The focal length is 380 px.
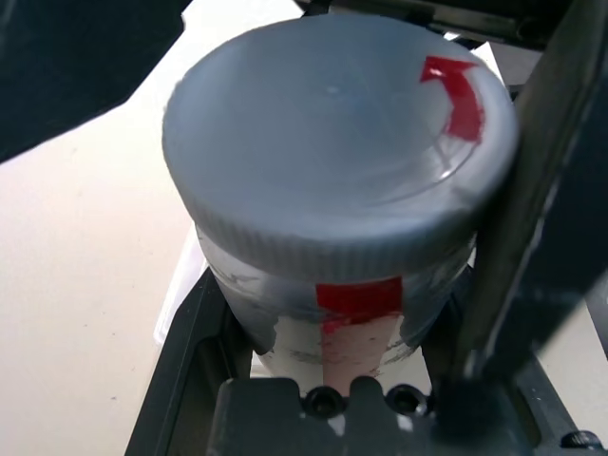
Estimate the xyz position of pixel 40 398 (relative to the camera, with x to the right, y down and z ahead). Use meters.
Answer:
(-0.159, 0.101, 0.223)

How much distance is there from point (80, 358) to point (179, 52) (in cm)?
40.7

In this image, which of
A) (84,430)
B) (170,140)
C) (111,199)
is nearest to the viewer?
(170,140)

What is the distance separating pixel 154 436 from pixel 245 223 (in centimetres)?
4.2

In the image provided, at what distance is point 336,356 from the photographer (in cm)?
7.8

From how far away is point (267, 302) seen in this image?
65 mm

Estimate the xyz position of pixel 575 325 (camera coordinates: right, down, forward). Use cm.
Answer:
(17.5, 6.2, 24.0)

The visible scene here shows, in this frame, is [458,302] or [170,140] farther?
[458,302]

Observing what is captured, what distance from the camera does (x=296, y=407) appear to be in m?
0.06

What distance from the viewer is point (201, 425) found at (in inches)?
3.00

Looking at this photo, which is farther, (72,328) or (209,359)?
(72,328)

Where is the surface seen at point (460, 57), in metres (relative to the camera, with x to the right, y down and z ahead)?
(0.027, -0.030, 0.065)

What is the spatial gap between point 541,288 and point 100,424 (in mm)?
245

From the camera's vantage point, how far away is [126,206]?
0.32 meters

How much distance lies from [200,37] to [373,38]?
53.1cm

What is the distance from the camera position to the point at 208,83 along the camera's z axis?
0.07 metres

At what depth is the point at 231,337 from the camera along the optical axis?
0.09m

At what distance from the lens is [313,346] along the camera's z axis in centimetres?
7.4

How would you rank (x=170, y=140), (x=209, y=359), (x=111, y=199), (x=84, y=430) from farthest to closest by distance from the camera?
1. (x=111, y=199)
2. (x=84, y=430)
3. (x=209, y=359)
4. (x=170, y=140)

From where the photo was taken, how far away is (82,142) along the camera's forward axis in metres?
0.37

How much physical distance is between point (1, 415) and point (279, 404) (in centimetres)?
24.8

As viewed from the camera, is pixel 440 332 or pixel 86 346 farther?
pixel 86 346

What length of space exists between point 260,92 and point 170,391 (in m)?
0.06
